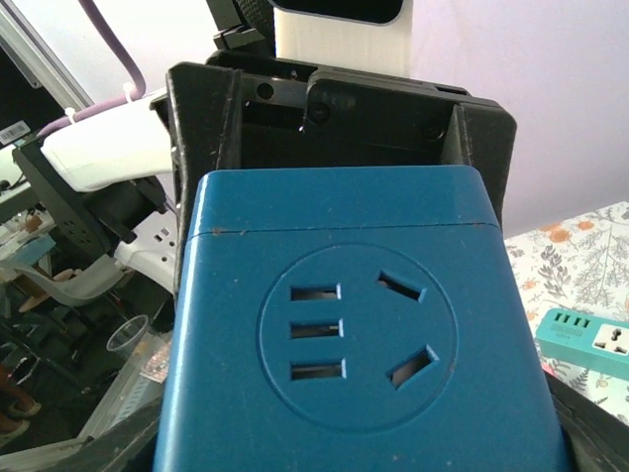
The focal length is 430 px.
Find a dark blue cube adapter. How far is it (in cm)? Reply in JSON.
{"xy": [357, 362], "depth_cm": 6.2}
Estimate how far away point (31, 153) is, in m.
0.366
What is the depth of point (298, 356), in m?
0.062
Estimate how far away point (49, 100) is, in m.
0.675
